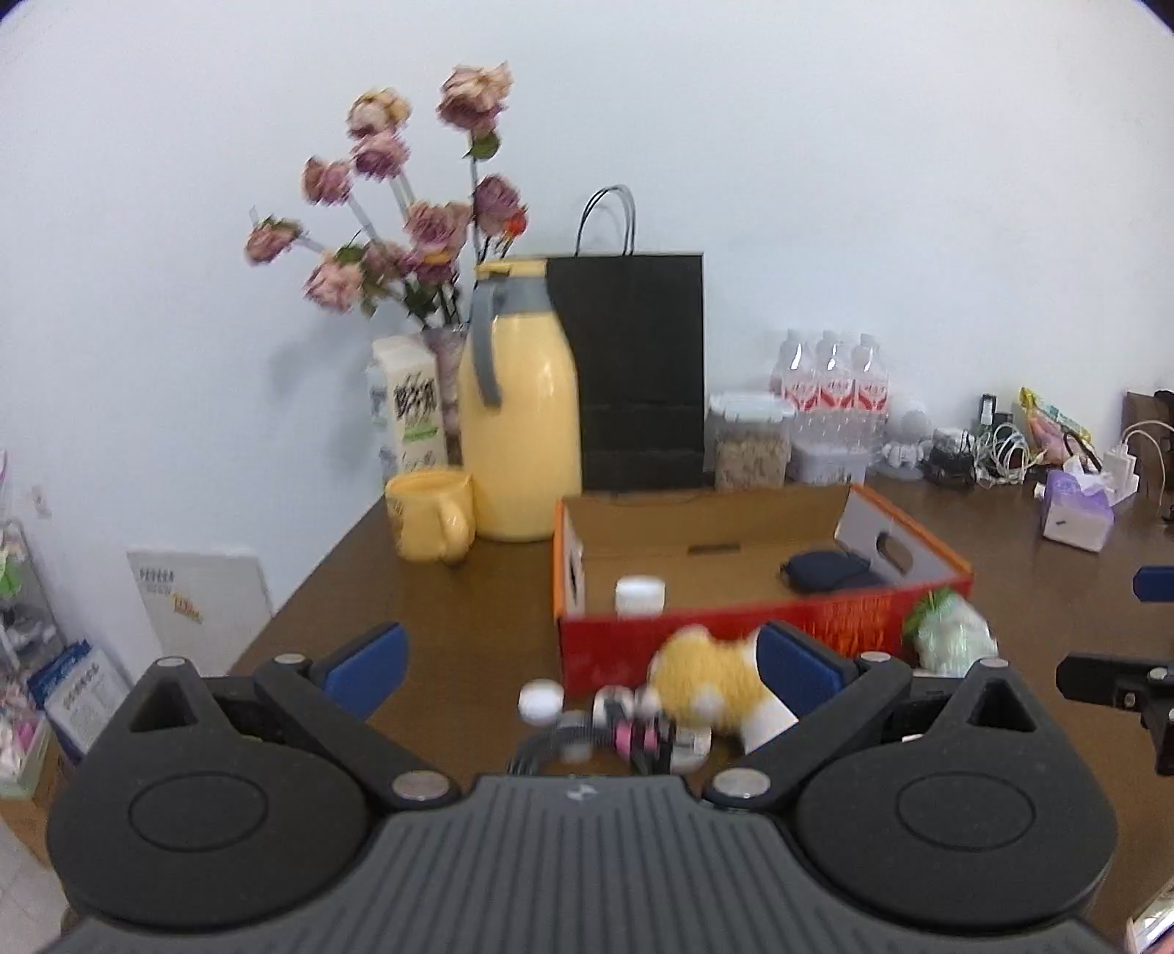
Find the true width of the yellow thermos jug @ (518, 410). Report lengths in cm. 13.3 cm
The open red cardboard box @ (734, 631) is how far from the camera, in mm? 340 mm
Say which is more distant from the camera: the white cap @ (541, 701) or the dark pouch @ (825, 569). the dark pouch
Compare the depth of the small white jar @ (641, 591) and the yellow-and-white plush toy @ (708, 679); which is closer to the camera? the yellow-and-white plush toy
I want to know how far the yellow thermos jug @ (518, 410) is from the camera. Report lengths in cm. 57.6 cm
